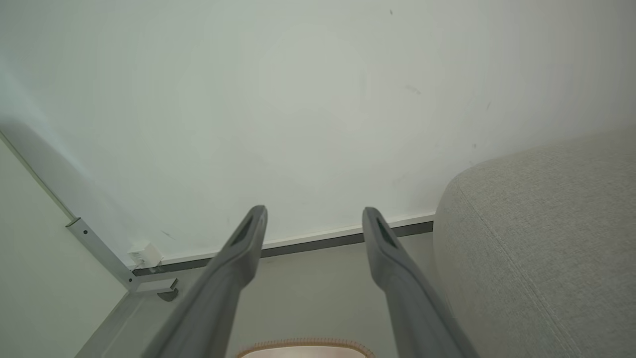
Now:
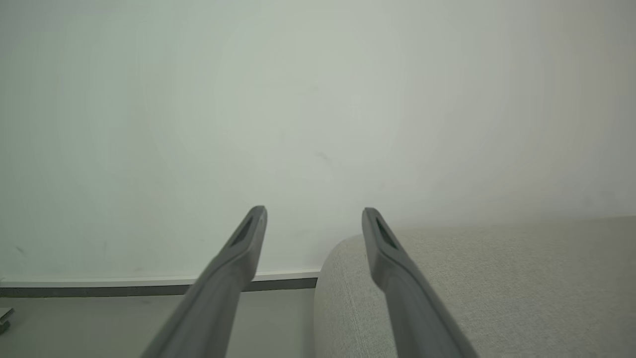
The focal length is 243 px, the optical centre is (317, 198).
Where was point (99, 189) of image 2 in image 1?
[215, 173]
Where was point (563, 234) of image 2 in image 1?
out of view
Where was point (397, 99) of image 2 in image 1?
out of view
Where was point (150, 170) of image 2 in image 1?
[250, 146]
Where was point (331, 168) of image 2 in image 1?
[426, 97]
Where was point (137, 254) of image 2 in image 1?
hidden
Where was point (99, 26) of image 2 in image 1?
[175, 22]
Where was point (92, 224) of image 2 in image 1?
[217, 204]
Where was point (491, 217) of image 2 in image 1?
out of view
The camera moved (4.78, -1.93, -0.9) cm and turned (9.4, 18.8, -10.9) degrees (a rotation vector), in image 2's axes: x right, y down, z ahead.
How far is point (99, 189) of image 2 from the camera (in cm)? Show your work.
In image 1: (215, 173)
Lens distortion: too large to triangulate
Depth ≈ 60.7 cm
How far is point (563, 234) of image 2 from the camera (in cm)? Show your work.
In image 1: out of view, so can't triangulate
Depth ≈ 38.6 cm
